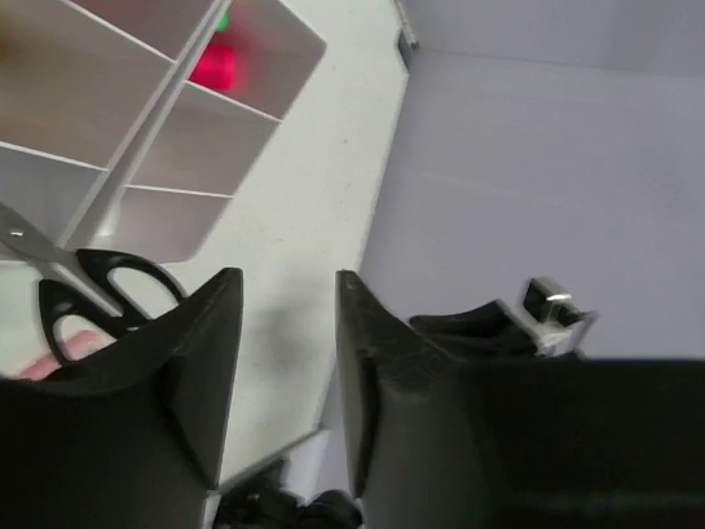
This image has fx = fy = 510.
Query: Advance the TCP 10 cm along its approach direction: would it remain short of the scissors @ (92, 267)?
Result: No
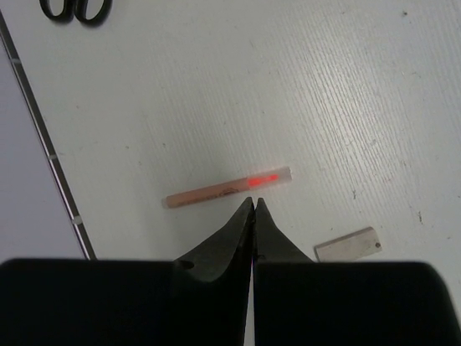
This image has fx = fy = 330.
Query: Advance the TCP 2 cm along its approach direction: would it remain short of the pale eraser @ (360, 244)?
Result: Yes
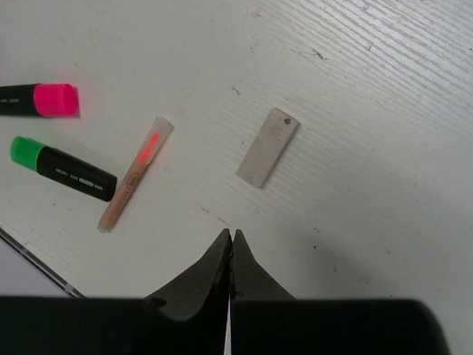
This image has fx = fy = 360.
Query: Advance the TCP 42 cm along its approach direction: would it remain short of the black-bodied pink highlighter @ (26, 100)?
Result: No
